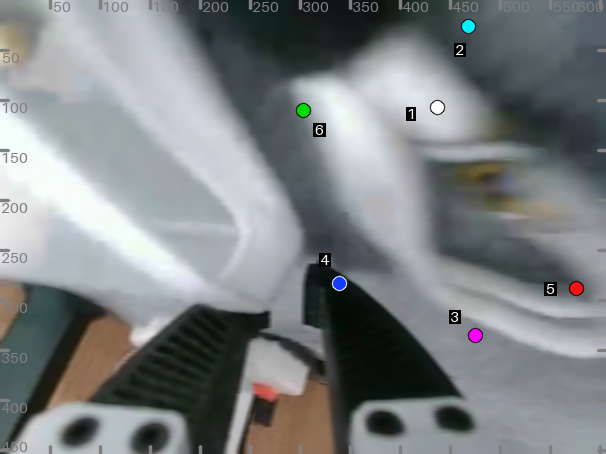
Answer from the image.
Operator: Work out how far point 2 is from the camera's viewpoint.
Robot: 5.4 centimeters
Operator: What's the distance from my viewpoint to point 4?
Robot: 11.9 centimeters
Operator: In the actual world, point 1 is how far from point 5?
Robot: 6.1 centimeters
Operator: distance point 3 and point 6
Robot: 10.2 centimeters
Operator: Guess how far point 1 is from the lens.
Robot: 6.5 centimeters
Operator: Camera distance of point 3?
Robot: 13.9 centimeters
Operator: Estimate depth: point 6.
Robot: 7.5 centimeters
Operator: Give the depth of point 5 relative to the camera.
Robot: 9.6 centimeters
